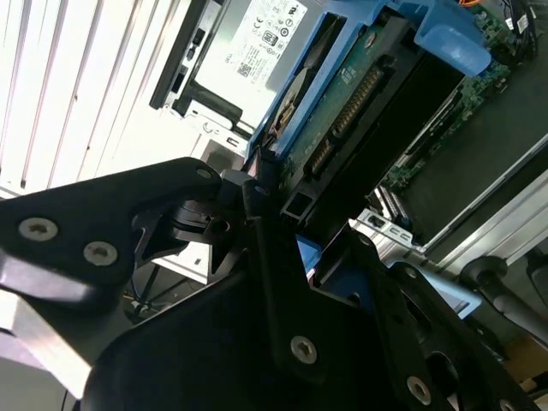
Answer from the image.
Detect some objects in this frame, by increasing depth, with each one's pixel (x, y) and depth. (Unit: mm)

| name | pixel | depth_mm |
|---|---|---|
| blue plastic drive caddy | [445, 29] | 85 |
| green circuit board | [363, 55] | 109 |
| green circuit board | [472, 92] | 443 |

